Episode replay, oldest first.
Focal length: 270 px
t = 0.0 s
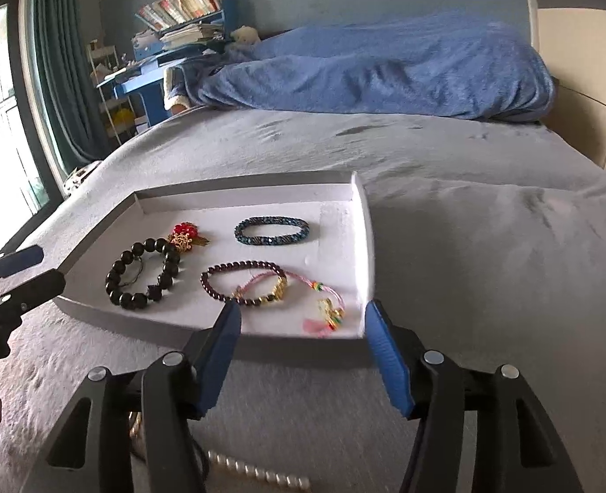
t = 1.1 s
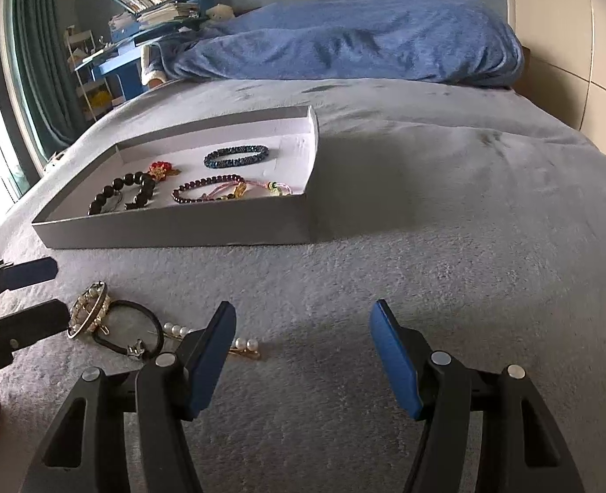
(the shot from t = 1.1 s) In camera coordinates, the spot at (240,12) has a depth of 112.7 cm.
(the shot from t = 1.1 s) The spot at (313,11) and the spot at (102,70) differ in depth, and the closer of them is the spot at (313,11).
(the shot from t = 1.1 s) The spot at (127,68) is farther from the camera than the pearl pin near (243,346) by 115.8 cm.
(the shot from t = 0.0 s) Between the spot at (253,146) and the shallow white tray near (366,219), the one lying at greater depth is the spot at (253,146).
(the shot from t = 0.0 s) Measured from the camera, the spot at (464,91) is 57.2 cm away.
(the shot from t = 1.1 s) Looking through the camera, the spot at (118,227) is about 16.5 cm away.
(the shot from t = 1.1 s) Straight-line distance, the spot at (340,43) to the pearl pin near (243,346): 89.2 cm.
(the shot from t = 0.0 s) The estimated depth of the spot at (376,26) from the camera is 77.6 cm.
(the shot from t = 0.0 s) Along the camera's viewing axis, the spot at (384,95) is 68.4 cm out.
